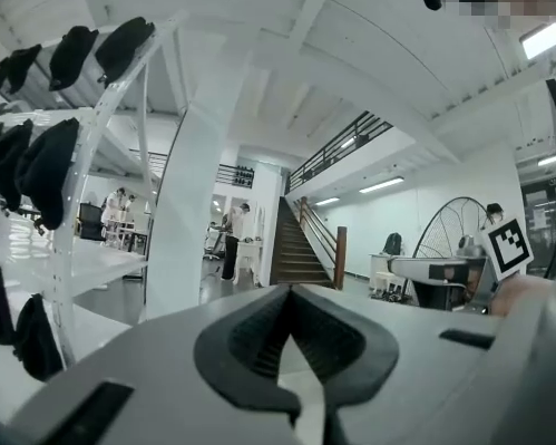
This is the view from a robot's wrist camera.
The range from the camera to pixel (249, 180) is 7078 millimeters.
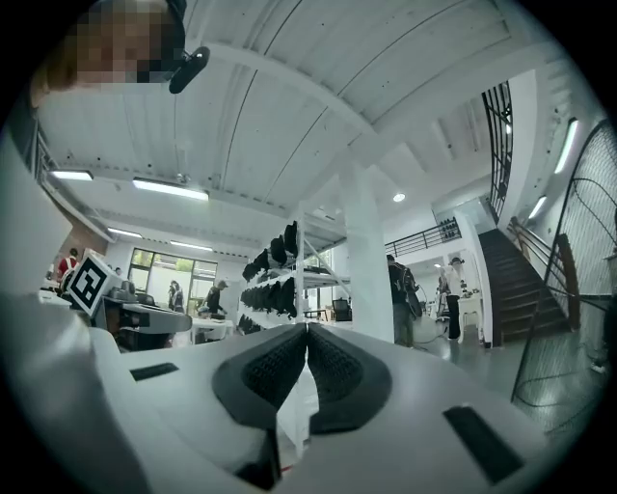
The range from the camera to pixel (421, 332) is 2850 millimeters.
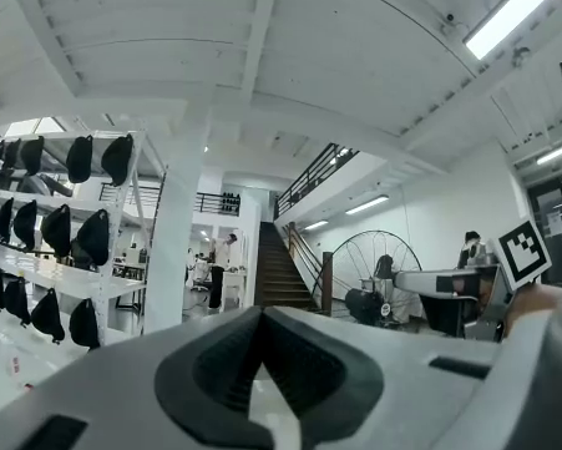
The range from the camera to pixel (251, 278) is 3328 millimeters.
